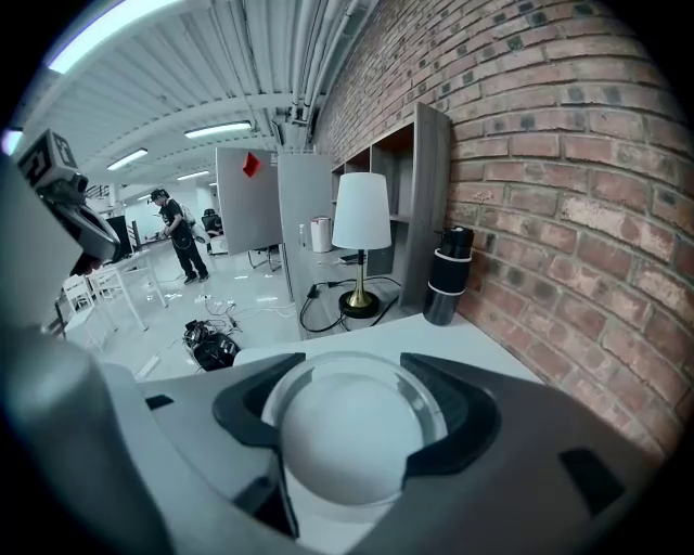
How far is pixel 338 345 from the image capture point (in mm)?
353

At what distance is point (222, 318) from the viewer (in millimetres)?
1456

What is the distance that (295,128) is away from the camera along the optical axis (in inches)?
98.43

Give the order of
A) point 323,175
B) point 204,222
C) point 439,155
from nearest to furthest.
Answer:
point 439,155 < point 323,175 < point 204,222

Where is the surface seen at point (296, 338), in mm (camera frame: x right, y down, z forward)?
(-457, 524, 1291)

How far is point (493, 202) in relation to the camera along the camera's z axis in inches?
11.85

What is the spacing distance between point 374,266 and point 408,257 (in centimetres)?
28.1

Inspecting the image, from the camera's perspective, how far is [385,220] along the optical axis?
375 millimetres

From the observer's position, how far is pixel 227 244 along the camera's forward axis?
112.2cm

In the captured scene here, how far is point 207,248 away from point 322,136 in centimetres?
403.6

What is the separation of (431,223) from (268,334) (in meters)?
1.47

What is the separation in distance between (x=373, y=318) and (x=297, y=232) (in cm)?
133.0

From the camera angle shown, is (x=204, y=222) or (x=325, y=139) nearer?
(x=325, y=139)

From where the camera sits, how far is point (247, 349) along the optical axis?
321 millimetres

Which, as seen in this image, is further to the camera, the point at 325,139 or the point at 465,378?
the point at 325,139

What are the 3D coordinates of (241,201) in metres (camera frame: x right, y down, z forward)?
(-0.878, -0.604, 1.104)

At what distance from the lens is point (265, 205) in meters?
1.28

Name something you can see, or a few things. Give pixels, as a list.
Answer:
- clear dish [358, 434]
